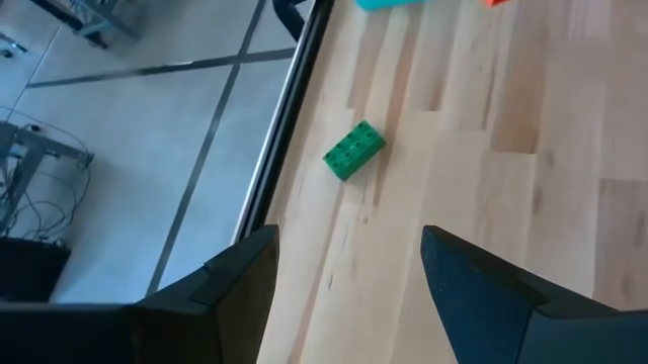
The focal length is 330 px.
The wooden table located at (527, 192) is less than 0.6 m from camera, true? Yes
Which is at a greater distance from the camera, the green block located at (353, 150) or the spot at (162, 140)? Of the green block located at (353, 150) and the spot at (162, 140), the more remote from the camera is the spot at (162, 140).
From the spot at (297, 343), how far is the spot at (162, 140)? A string stretched from the spot at (297, 343) to the spot at (162, 140) would measure 2.33 m.
I need to know which of the spot at (130, 176) and the spot at (553, 96) is farther from the camera. Looking at the spot at (130, 176) and the spot at (553, 96), the one further back is the spot at (130, 176).
How far does the camera sit from the spot at (75, 242)? The camera sees the spot at (75, 242) at a depth of 2.39 m.
For this image, determine the depth of the spot at (297, 343). The distance from the camera to the spot at (297, 343) is 0.33 m.
